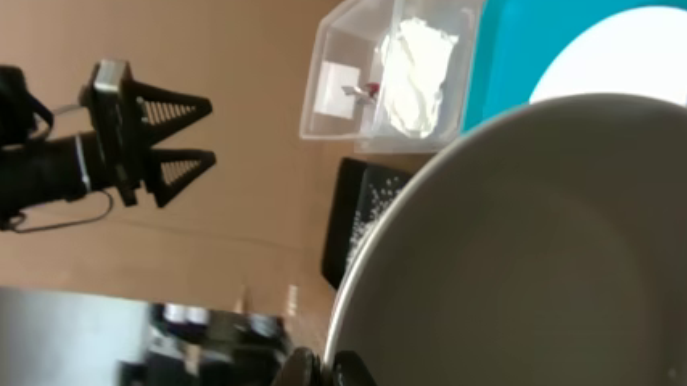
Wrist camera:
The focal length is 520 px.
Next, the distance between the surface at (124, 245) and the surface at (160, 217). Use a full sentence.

Between the surface at (124, 245) and the surface at (160, 217), the distance is 8.1 cm.

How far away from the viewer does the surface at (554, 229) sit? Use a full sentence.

The photo places the surface at (554, 229) at a depth of 13.8 cm.

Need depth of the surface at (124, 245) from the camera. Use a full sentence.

The range from the camera to the surface at (124, 245) is 96.1 cm.

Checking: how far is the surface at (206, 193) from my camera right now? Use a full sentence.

The photo places the surface at (206, 193) at a depth of 100.1 cm.

